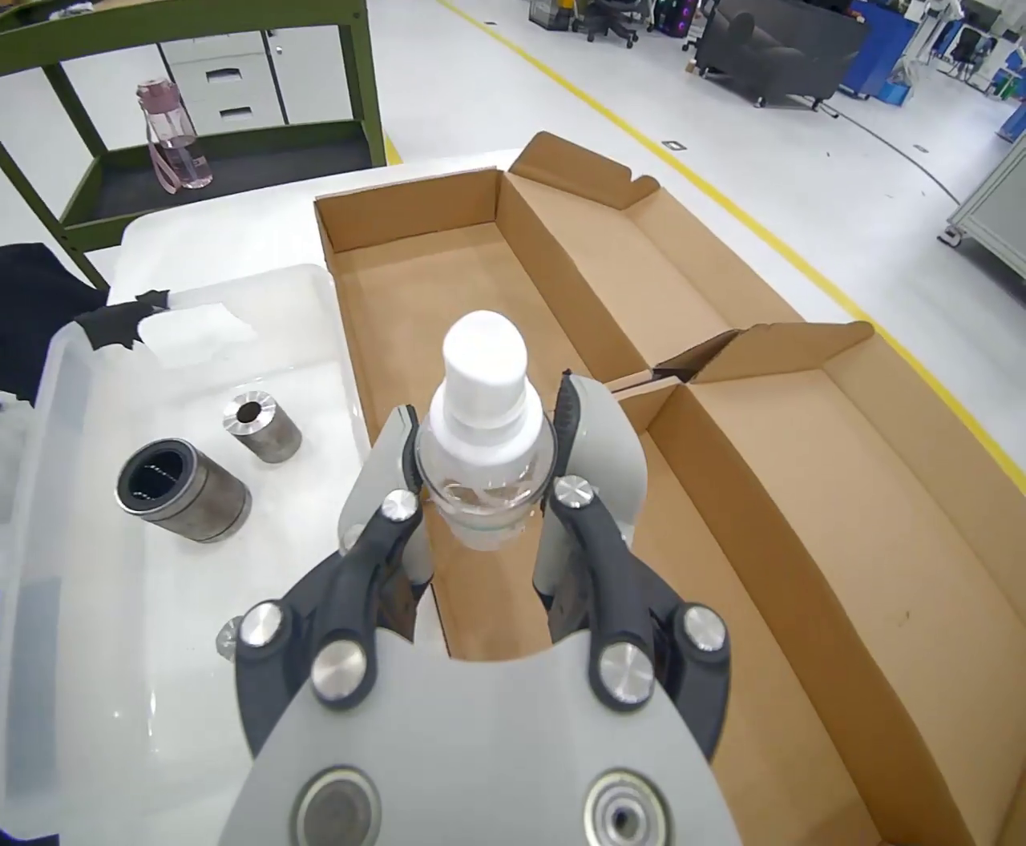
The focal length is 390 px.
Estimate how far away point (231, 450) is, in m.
0.313
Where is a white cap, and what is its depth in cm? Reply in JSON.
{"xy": [485, 349], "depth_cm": 7.5}
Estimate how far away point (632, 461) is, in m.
0.102
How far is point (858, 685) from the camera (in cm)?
20.1
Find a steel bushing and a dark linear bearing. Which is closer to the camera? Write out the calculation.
Steel bushing: pixel (260, 425), depth: about 27.1 cm
Dark linear bearing: pixel (179, 493), depth: about 22.3 cm
Comparison: 22.3 < 27.1
Answer: dark linear bearing
